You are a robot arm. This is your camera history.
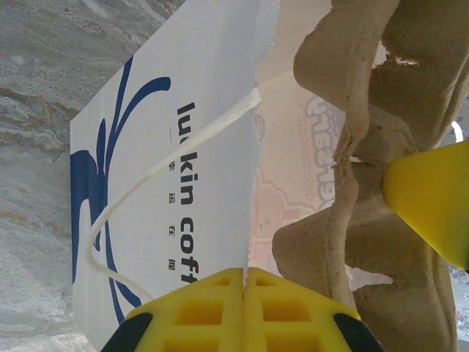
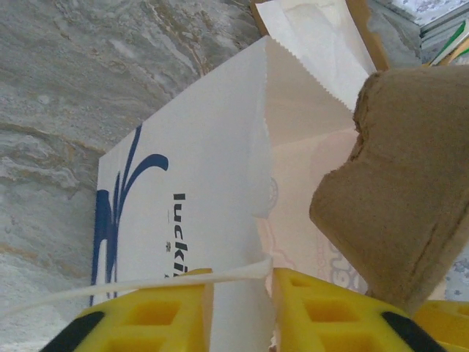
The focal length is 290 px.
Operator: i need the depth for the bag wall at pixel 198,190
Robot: 6 inches
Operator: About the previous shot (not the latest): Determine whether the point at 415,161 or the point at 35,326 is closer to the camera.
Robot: the point at 415,161
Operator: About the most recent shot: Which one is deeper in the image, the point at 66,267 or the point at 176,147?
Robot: the point at 66,267
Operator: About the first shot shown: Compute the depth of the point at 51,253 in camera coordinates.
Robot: 12 inches
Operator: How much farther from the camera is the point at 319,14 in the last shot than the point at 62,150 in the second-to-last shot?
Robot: 7 inches
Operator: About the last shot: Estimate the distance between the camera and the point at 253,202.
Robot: 4 inches
